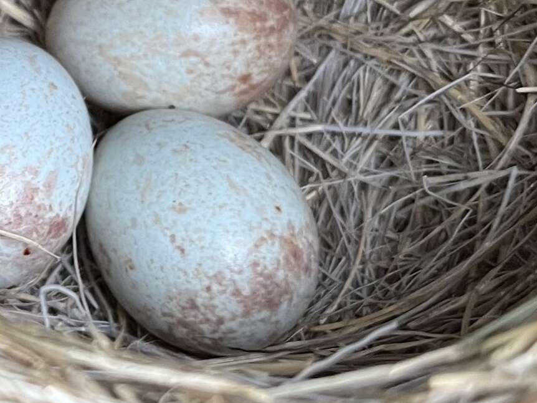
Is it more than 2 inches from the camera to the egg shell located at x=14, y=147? yes
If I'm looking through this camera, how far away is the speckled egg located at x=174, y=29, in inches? The image puts the speckled egg located at x=174, y=29 at a depth of 5.0 inches.
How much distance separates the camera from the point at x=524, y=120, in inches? From the lens, the point at x=524, y=120 is about 4.8 inches away.
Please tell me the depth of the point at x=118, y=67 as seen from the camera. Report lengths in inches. The distance from the camera to the point at x=118, y=67 is 5.1 inches.
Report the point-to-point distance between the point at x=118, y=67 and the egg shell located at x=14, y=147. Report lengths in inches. Between the point at x=118, y=67 and the egg shell located at x=14, y=147, the distance is 0.6 inches.
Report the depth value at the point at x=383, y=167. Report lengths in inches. The z-distance from the camera to the point at x=383, y=167 is 5.2 inches.
